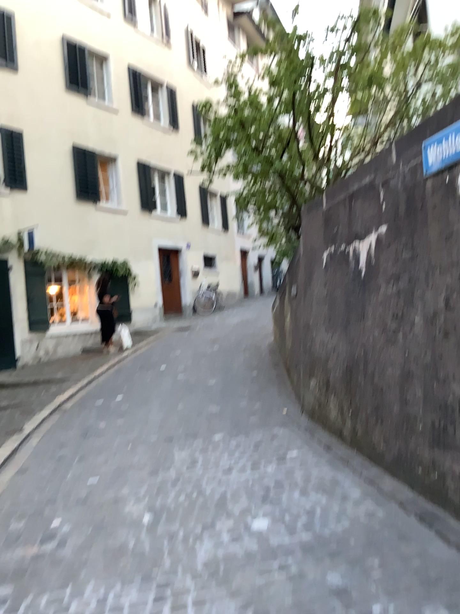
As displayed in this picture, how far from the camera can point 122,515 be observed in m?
3.46

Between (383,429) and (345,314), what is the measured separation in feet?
3.42

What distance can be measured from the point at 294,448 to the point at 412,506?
4.71ft

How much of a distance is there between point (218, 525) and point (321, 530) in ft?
2.09

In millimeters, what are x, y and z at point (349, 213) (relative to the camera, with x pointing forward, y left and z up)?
(4164, -987, 708)

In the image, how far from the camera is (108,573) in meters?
2.74

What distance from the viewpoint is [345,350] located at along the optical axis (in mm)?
4164

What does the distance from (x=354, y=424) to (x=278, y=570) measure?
161 cm

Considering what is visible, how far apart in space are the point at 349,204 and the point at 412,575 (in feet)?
8.92

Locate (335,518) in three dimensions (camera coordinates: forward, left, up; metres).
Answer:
(3.10, -0.65, -1.32)

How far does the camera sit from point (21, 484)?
4324 millimetres

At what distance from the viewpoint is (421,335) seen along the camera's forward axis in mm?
3150

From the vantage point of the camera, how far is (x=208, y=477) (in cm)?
398

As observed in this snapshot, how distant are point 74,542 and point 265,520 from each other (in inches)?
47.0

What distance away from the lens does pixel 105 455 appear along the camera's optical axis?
4.79 m

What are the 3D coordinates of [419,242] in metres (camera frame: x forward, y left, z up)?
(3.19, -1.19, 0.36)

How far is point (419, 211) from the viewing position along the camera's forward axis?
3.18 meters

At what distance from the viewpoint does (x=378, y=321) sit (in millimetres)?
3658
